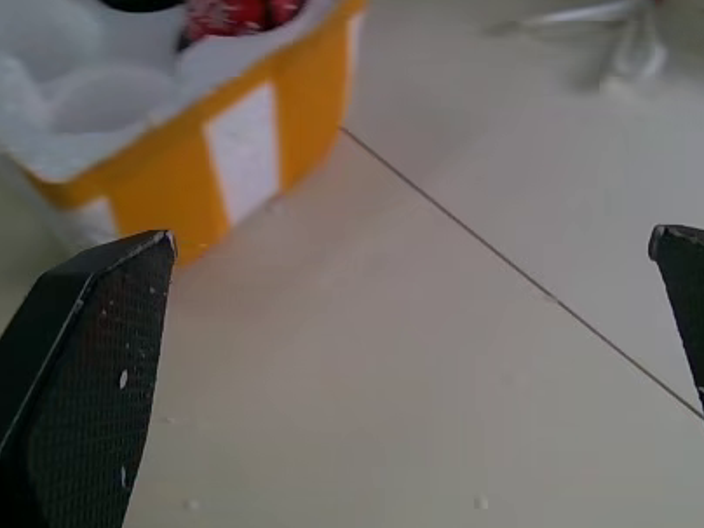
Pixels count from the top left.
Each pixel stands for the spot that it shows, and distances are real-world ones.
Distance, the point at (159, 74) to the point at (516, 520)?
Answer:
roughly 24.1 cm
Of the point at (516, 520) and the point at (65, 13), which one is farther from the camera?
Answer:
the point at (65, 13)
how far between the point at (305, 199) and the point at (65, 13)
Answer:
roughly 15.1 cm
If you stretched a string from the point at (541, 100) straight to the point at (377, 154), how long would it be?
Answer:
roughly 10.8 cm
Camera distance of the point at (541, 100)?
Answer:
roughly 40.9 cm
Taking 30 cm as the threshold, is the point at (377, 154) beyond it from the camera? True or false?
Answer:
true
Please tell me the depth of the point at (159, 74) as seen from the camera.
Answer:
roughly 30.2 cm
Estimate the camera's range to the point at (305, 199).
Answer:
roughly 36.0 cm
